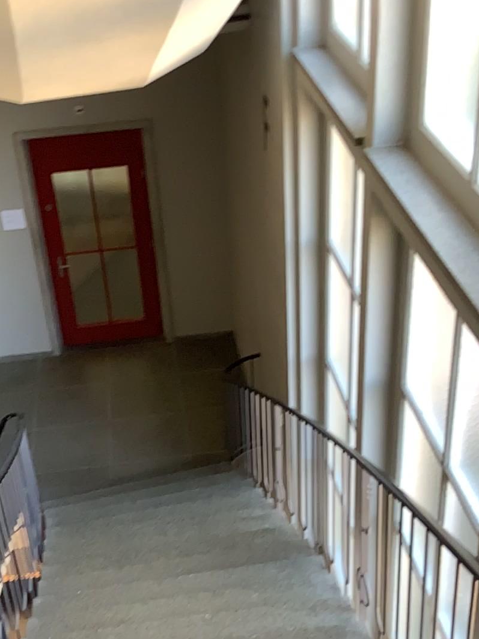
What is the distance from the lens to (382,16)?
13.1ft

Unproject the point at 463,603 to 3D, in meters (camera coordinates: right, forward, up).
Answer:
(0.74, 3.12, -0.93)

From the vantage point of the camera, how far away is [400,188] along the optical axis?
12.8 ft

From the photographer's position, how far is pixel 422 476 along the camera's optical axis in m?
4.32

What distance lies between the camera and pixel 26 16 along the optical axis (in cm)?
419

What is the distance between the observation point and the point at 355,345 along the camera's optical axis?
486cm

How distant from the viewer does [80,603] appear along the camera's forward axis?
4.77 meters

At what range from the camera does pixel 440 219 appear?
3537 millimetres

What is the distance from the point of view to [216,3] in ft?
15.4

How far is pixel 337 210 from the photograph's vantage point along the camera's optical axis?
498 cm
